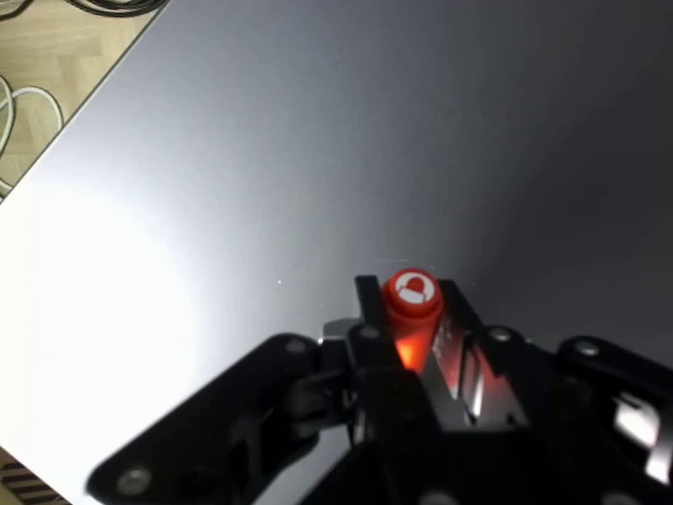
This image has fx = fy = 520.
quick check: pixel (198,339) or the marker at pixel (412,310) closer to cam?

marker at pixel (412,310)

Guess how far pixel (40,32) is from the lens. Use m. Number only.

1.002

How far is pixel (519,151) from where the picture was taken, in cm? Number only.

20.6

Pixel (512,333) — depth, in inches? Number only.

5.1

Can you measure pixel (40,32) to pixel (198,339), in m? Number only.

1.026

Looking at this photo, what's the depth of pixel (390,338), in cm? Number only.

12.8

